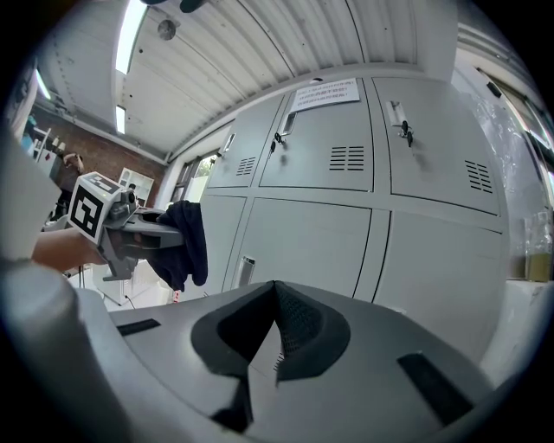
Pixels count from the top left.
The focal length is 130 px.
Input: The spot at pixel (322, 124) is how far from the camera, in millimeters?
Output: 286 mm
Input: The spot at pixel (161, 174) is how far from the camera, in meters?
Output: 3.234 m
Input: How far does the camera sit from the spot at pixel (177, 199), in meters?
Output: 2.869 m
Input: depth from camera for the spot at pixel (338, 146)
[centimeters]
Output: 25.0 cm
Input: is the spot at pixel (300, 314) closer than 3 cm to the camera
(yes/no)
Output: no
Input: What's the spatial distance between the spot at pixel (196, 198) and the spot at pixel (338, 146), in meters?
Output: 2.645 m
